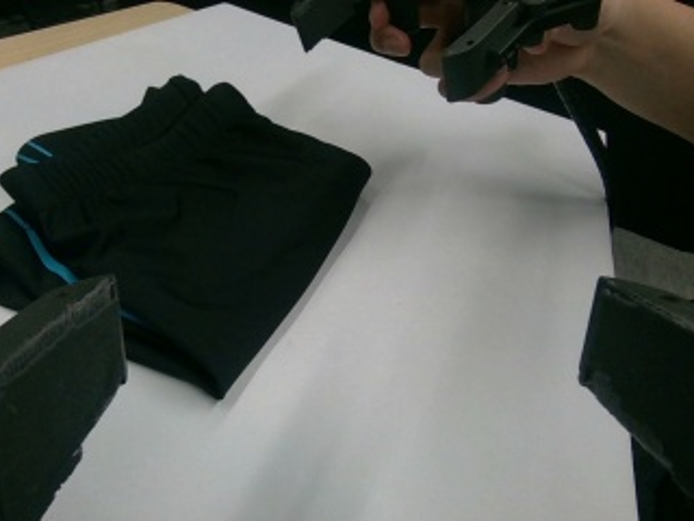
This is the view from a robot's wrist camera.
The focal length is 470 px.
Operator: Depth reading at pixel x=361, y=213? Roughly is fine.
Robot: 33 centimeters.
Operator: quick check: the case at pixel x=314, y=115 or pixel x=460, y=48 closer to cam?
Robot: This photo doesn't show any case.
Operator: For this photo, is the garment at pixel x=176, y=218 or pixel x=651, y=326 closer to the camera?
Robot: Pixel x=651, y=326.
